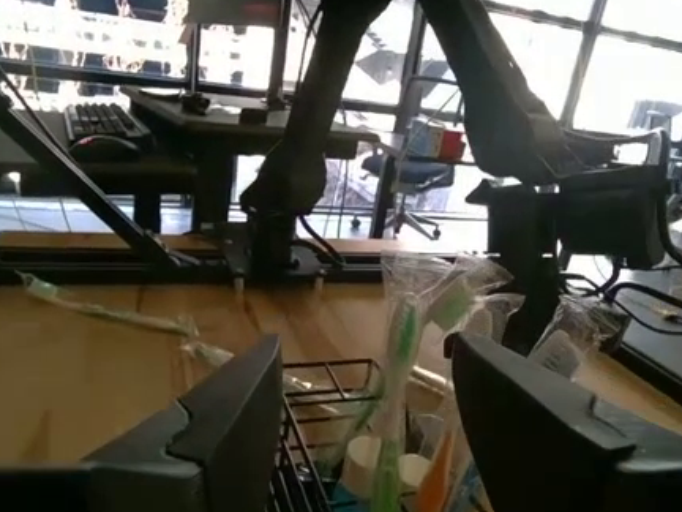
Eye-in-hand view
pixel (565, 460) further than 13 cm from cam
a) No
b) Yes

a) No

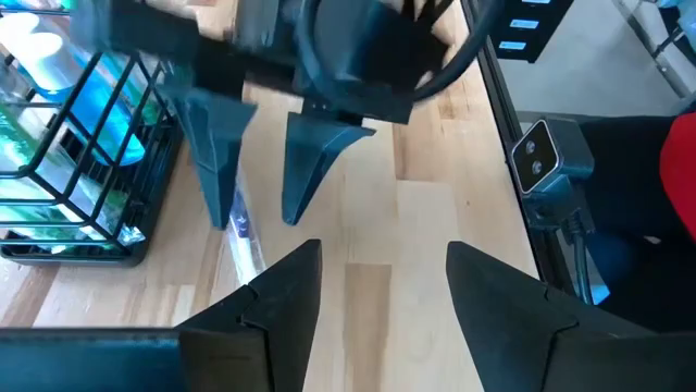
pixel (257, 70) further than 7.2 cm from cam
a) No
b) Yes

b) Yes

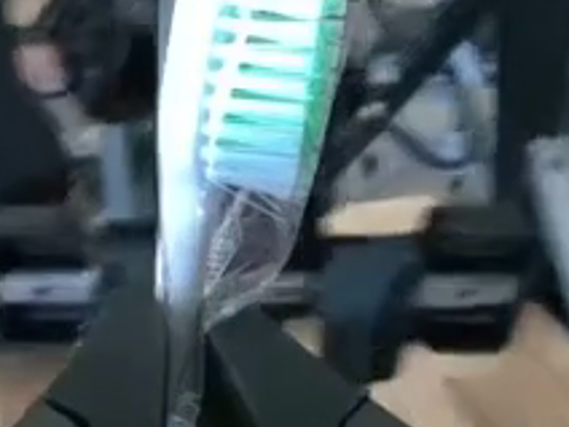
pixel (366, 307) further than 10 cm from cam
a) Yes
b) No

a) Yes

